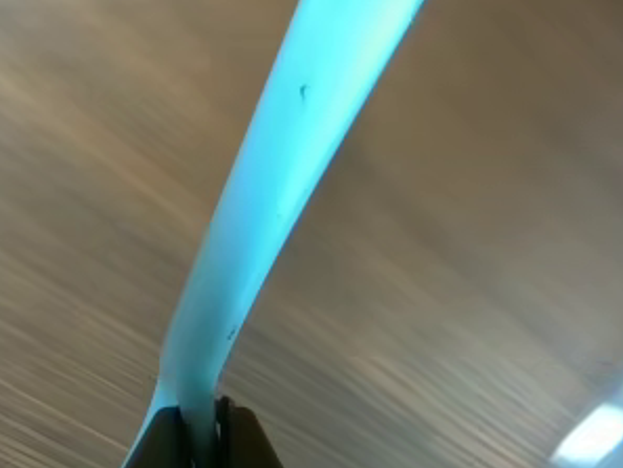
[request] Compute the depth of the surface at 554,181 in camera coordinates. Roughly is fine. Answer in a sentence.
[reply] The estimated depth of the surface at 554,181 from the camera is 230 millimetres.
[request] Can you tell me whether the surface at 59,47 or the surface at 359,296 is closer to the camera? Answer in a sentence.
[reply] The nearer to the camera, of the surface at 59,47 and the surface at 359,296, is the surface at 59,47.
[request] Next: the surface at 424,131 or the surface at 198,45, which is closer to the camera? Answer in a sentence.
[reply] Of the surface at 424,131 and the surface at 198,45, the lower depth value goes to the surface at 198,45.
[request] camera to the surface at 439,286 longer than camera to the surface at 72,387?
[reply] yes
